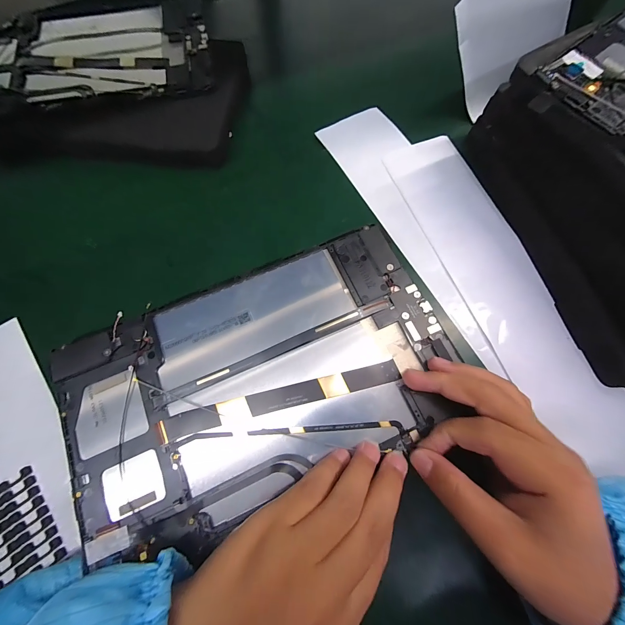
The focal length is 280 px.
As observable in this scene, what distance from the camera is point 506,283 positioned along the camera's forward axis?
228 mm

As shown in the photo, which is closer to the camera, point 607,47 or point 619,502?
point 619,502

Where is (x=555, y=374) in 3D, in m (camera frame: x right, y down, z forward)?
(0.178, 0.045, 0.207)

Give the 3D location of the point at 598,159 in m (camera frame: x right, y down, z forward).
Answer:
(0.167, -0.089, 0.164)

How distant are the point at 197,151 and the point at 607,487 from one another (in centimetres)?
38.3

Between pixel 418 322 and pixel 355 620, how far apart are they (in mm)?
150

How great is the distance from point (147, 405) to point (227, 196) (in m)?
0.191

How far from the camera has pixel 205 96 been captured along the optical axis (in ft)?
0.884

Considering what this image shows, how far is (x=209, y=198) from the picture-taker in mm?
264

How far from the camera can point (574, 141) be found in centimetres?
17.0

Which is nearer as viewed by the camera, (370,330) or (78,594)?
(78,594)

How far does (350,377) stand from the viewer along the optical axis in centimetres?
18.1

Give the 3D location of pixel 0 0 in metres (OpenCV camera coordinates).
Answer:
(-0.571, -0.571, 0.516)

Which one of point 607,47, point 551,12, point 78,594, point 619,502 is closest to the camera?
point 78,594

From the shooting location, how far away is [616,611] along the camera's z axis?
0.372 ft

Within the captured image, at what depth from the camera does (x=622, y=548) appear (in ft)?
0.404

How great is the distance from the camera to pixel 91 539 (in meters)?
0.153

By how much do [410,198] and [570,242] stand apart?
120mm

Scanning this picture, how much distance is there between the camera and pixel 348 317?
0.612 ft

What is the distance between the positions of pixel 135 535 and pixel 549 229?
337mm

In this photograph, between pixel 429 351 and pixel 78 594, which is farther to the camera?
pixel 429 351

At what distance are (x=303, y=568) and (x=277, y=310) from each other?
0.133 metres

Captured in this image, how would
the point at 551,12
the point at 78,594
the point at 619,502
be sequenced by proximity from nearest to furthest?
1. the point at 78,594
2. the point at 619,502
3. the point at 551,12
